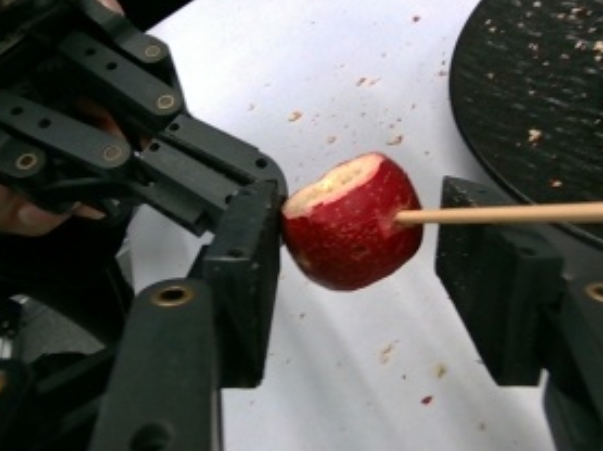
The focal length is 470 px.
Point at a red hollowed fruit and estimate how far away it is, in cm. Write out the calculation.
Location: (350, 246)
Edge pixels: (295, 261), (414, 189)
Apparent size = √((414 - 295)² + (261 - 189)²) = 139 px
Real size ≈ 2.7 cm
Distance = focal length × real size / apparent size = 470 × 2.7 / 139 = 9.1 cm
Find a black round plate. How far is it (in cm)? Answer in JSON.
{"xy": [567, 148], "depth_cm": 15.8}
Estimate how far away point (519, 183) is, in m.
0.149
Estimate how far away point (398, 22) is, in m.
0.284
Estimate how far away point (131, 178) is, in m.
0.128
